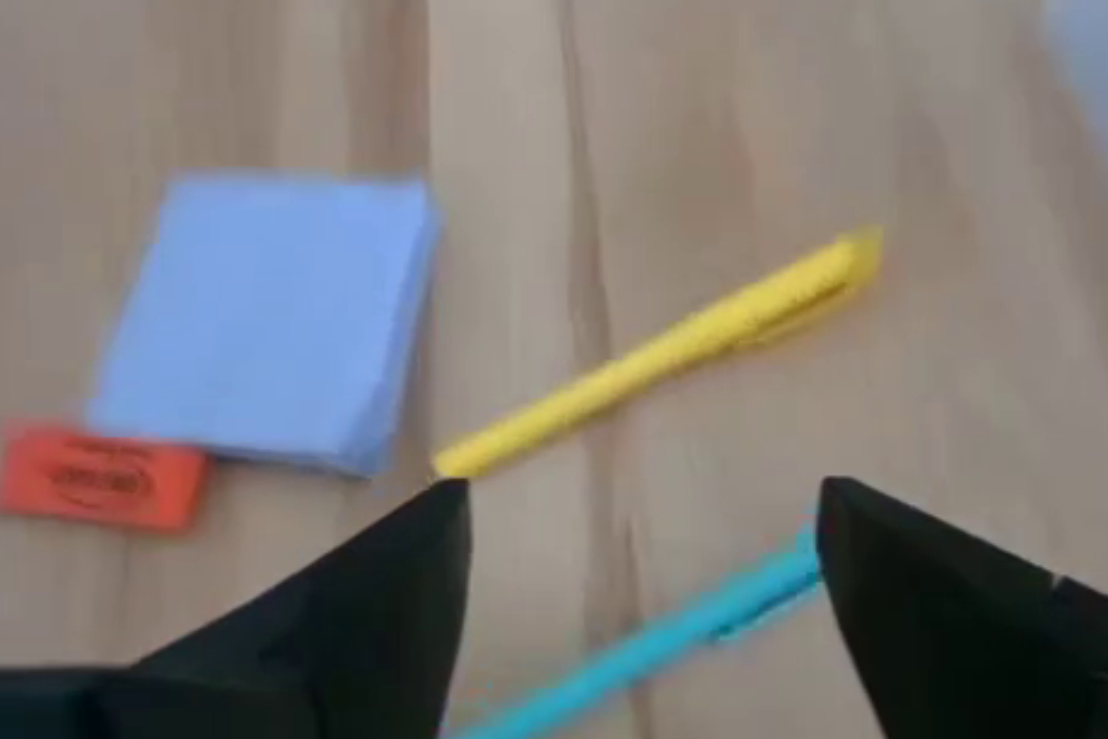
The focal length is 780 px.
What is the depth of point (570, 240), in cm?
22.0
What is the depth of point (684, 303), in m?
0.215
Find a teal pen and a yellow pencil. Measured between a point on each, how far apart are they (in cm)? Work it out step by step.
Teal pen: at (754, 597), depth ~ 18.4 cm
Yellow pencil: at (783, 300), depth ~ 21.0 cm
Difference across the image ~ 7.4 cm
Depth difference = 21.0 - 18.4 = 2.6 cm
Straight-line distance = sqrt(difference across the image**2 + depth difference**2) = sqrt(7.4**2 + 2.6**2) = 7.8 cm
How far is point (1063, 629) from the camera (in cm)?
6.4
